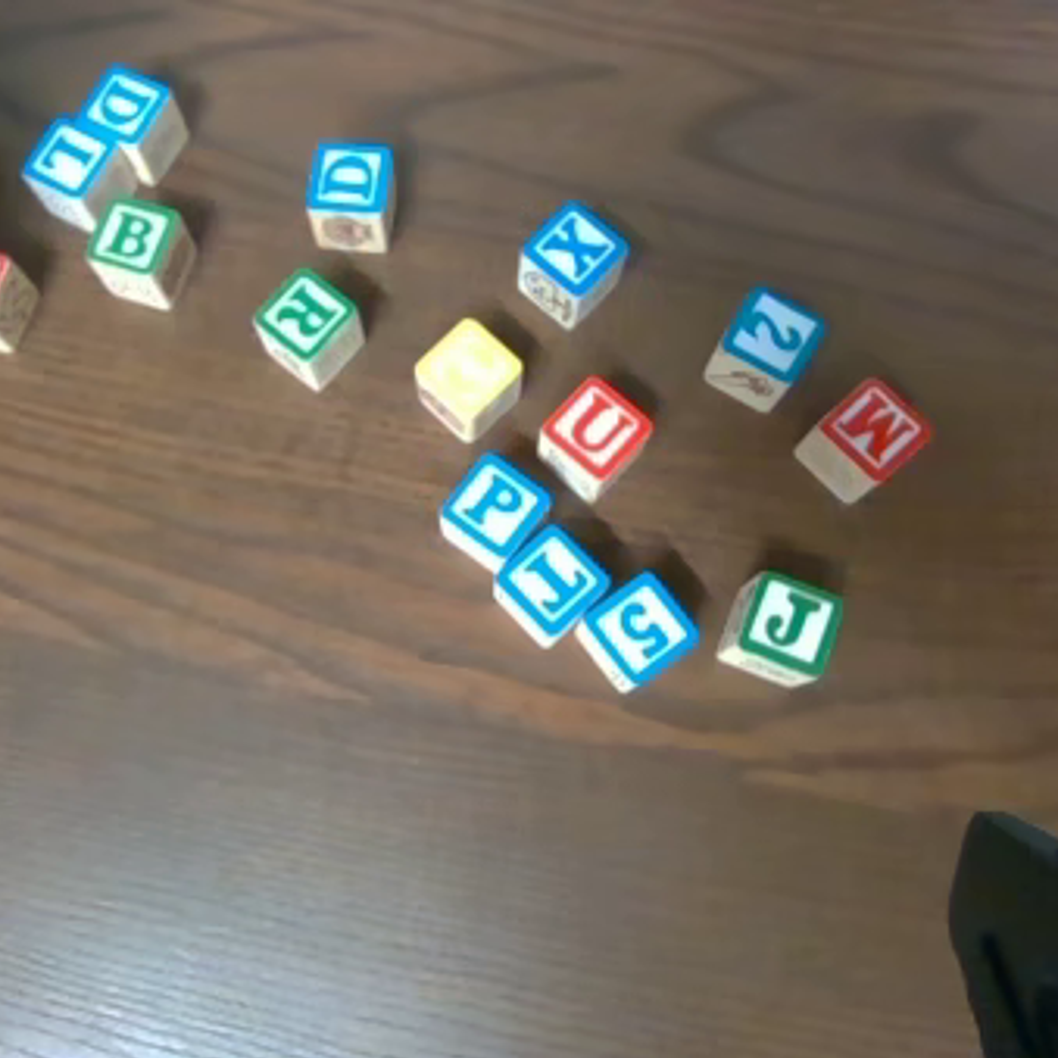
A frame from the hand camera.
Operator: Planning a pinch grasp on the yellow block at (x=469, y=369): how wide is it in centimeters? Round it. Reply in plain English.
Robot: Around 3 cm, I'd say.
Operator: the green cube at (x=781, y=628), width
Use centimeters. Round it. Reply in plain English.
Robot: Best guess: 3 cm.
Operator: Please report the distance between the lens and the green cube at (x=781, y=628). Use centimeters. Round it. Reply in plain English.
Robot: It's about 35 cm away.
